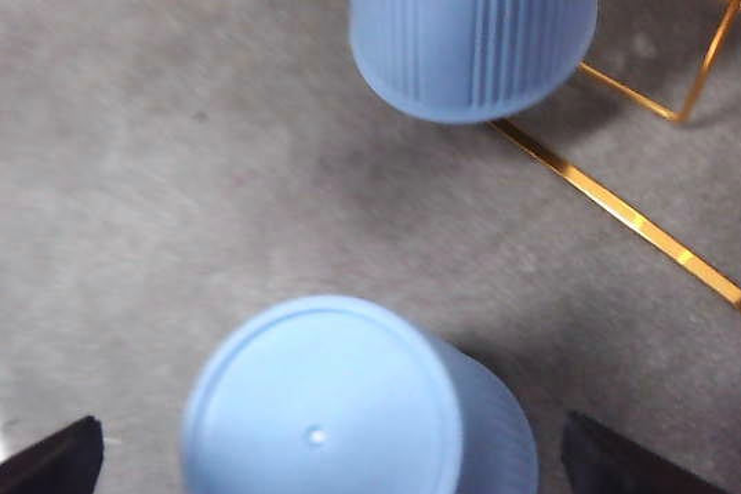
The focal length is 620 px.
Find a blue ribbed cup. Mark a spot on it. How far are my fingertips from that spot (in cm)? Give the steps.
Where the fingertips would meet: pixel (336, 434), depth ≈ 12.3 cm
Blue ribbed cup: pixel (462, 39), depth ≈ 17.1 cm
Forward = object depth − fingertip depth = 17.1 − 12.3 = 4.8 cm
Right of the fingertips ≈ 3.5 cm
Down from the fingertips ≈ -9.7 cm
Straight-line distance = √(forward² + right² + down²) = √(4.8² + 3.5² + (-9.7)²) = 11.4 cm
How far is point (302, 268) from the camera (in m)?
0.249
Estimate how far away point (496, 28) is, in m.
0.167
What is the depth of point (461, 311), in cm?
22.5
